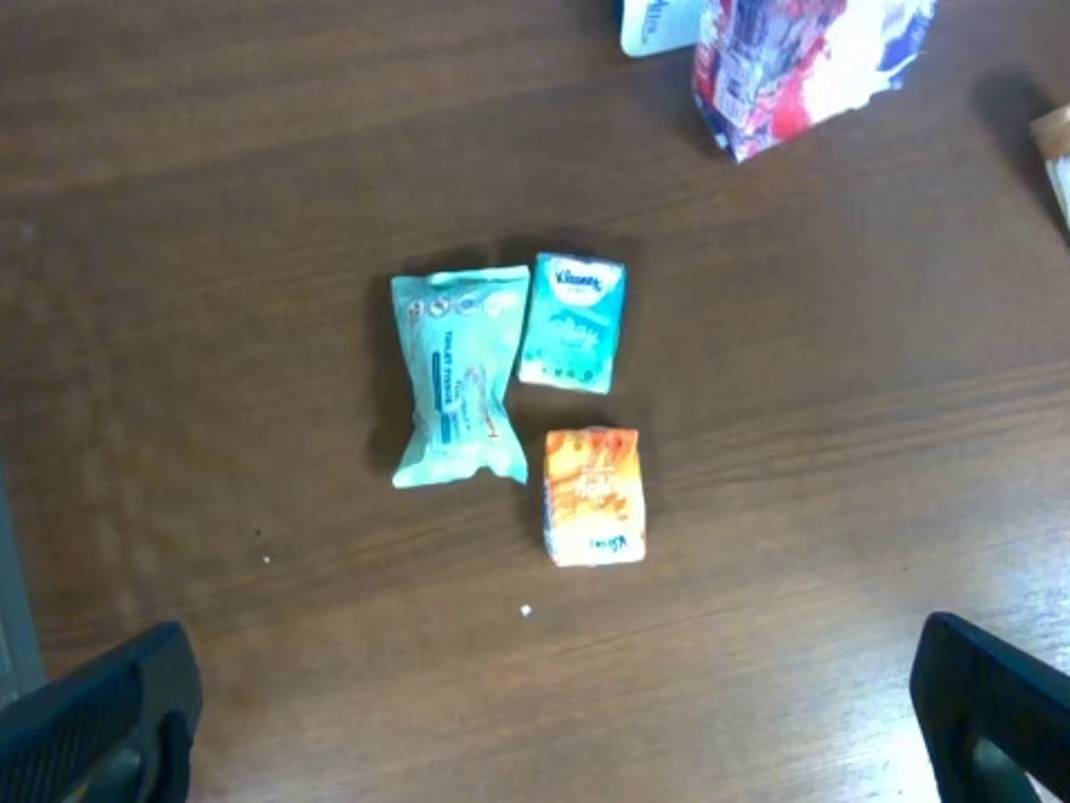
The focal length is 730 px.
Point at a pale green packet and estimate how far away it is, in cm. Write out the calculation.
Position in the image: (458, 308)
Edge pixels: (461, 273), (461, 478)
Size in the image = 478 − 273 = 205 px
True size ≈ 11.5 cm
Distance = focal length × true size / size in the image = 730 × 11.5 / 205 = 41.0 cm
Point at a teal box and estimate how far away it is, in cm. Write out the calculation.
Position in the image: (576, 300)
Edge pixels: (563, 386), (583, 258)
Size in the image = √((583 − 563)² + (386 − 258)²) = 130 px
True size ≈ 7.4 cm
Distance = focal length × true size / size in the image = 730 × 7.4 / 130 = 41.6 cm
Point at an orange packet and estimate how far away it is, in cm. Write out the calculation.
Position in the image: (591, 456)
Edge pixels: (595, 429), (595, 563)
Size in the image = 563 − 429 = 134 px
True size ≈ 7.5 cm
Distance = focal length × true size / size in the image = 730 × 7.5 / 134 = 40.9 cm
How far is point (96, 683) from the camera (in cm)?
7.6
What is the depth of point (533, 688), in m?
0.42
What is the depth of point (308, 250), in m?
0.43
